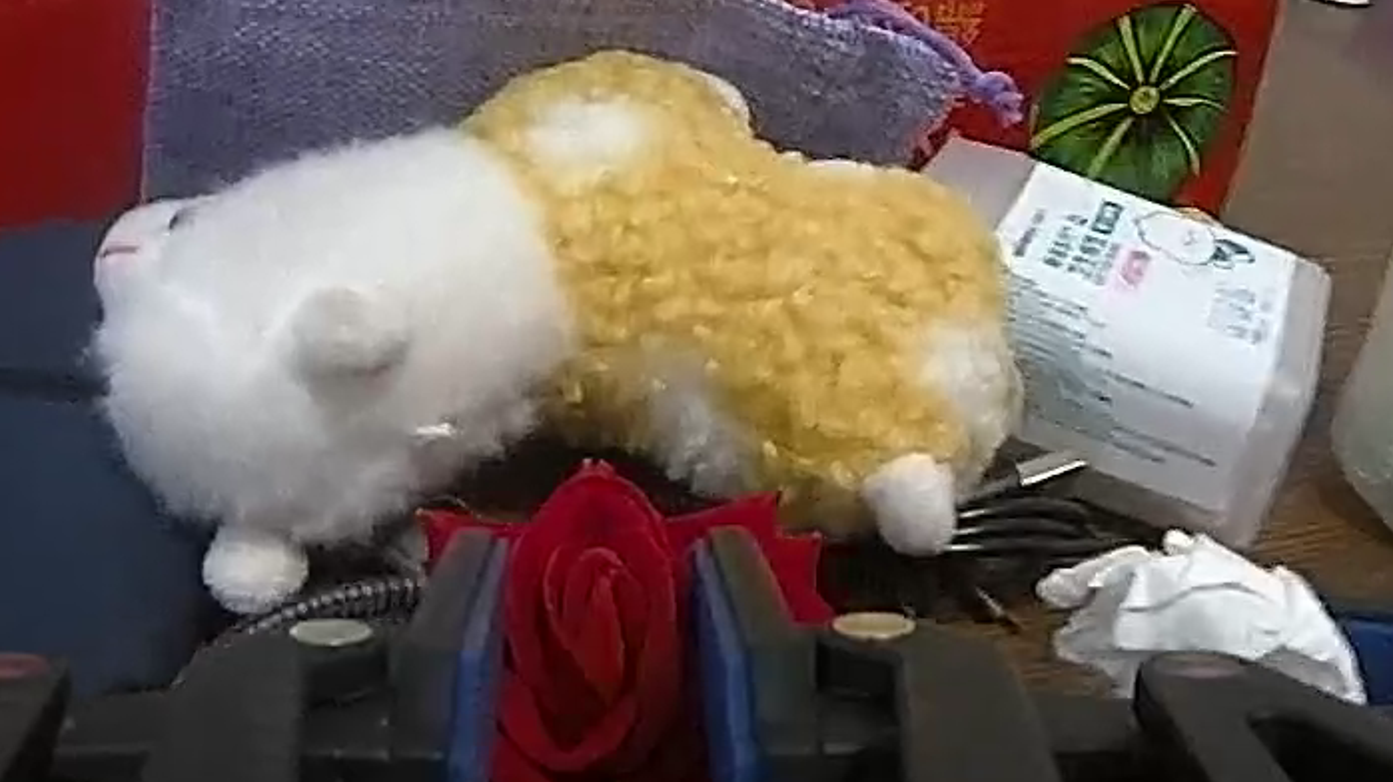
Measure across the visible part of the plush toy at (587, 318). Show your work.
Physical size ≈ 12.6 cm
Edges: (103, 359), (1000, 284)
Size in the image = √((1000 − 103)² + (359 − 284)²) = 900 px
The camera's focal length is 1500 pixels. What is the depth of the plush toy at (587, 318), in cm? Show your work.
Depth = focal length × physical size / size in the image = 1500 × 12.6 / 900 = 21.0 cm
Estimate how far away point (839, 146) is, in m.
0.271
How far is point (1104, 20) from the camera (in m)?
0.325
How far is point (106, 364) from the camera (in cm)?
19.4
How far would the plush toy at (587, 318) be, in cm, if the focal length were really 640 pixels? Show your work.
Depth = focal length × physical size / size in the image = 640 × 12.6 / 900 = 9.0 cm
